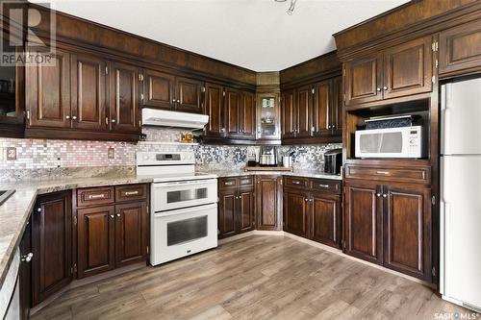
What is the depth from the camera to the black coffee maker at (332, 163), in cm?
321.1
